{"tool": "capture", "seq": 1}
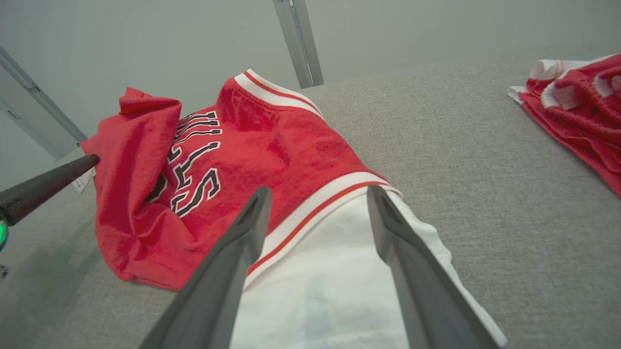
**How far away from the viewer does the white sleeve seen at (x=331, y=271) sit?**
About 5.6 inches from the camera.

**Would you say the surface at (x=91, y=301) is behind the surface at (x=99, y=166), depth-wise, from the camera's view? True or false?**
false

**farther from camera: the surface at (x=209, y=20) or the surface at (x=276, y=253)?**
The surface at (x=209, y=20).

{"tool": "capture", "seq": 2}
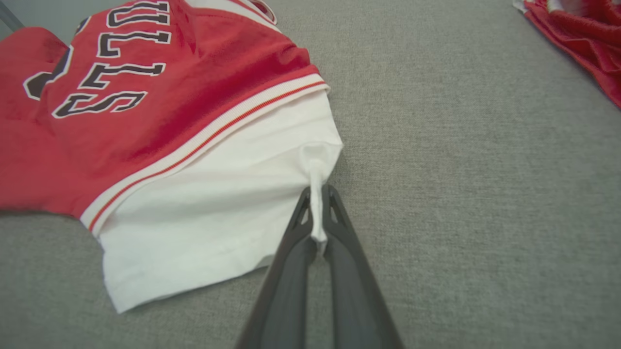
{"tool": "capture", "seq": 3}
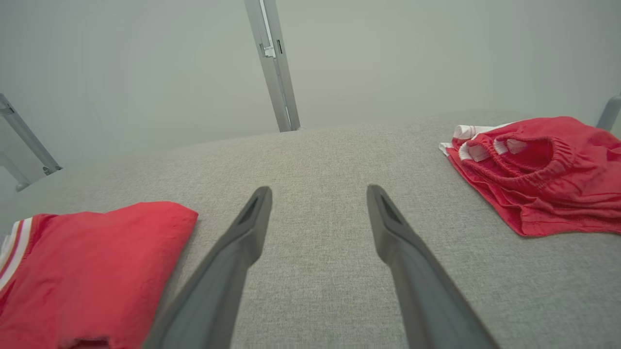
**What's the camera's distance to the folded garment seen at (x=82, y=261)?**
About 8.0 inches.

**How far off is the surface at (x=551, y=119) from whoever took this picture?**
Approximately 10.9 inches.

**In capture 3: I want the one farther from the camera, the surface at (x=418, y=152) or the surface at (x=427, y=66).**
The surface at (x=427, y=66) lies farther out.

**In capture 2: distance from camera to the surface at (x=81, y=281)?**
It's roughly 4.9 inches from the lens.

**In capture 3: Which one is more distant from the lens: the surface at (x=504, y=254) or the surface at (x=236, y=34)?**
The surface at (x=236, y=34).

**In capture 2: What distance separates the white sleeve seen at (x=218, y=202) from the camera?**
The depth is 4.7 inches.

